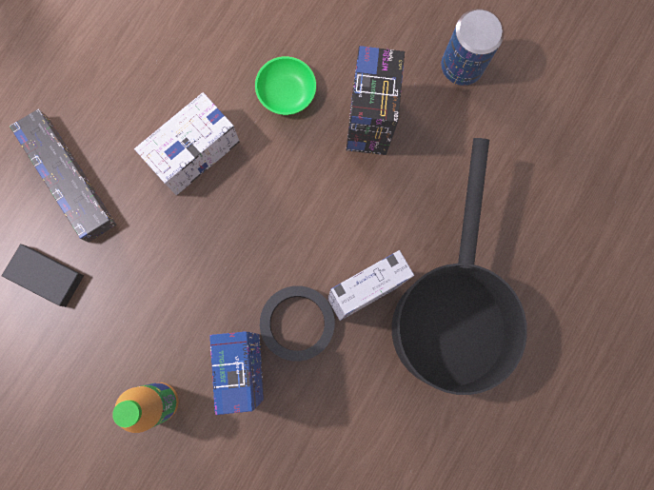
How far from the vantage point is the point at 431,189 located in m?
1.019

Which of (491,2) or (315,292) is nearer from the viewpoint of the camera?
(315,292)

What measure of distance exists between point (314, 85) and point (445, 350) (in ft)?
1.406

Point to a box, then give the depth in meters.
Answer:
[188,144], 0.943 meters

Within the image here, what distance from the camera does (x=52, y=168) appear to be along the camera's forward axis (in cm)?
97.7

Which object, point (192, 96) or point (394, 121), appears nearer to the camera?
point (394, 121)

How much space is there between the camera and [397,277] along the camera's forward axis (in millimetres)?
808

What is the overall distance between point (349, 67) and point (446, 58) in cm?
14.7

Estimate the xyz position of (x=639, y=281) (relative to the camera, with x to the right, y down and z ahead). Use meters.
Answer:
(0.458, 0.053, 1.003)

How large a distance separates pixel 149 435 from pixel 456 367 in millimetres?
436

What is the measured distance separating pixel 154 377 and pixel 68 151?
0.345 metres

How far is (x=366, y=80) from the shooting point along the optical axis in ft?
2.882

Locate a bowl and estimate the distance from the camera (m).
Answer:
(285, 86), 1.034 m

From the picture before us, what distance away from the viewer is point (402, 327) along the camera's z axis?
0.985 m

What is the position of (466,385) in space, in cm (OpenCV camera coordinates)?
(19.4, 19.5, 95.8)

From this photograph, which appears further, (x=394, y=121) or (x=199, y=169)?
(x=199, y=169)

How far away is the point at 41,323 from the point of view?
0.983 meters

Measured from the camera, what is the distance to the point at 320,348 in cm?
95.9

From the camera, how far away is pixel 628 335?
3.253 feet
